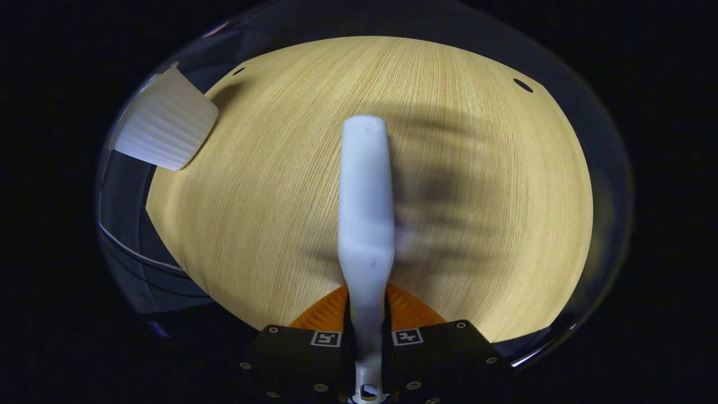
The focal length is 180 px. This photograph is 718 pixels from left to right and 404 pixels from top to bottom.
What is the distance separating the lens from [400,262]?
138mm

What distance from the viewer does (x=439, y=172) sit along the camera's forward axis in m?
0.143

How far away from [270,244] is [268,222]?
0.082ft

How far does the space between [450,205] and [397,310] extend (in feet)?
0.333

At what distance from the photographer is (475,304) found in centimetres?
12.1

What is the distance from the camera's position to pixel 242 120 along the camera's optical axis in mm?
186

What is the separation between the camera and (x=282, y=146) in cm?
16.8

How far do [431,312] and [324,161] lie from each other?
15.9 centimetres

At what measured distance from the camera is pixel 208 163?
185mm

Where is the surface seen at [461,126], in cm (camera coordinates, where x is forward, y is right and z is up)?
(14.4, 10.4, 9.2)

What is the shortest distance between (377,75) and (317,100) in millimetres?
84

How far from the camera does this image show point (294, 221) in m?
0.155

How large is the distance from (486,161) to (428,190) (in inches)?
2.85

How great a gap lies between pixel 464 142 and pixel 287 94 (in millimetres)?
224

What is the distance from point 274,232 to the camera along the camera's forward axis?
0.516ft

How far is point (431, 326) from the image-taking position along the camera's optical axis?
6.7 centimetres

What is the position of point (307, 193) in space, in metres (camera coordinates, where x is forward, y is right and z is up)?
(0.157, -0.048, 0.013)

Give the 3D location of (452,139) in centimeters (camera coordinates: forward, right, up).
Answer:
(14.4, 8.8, 7.2)
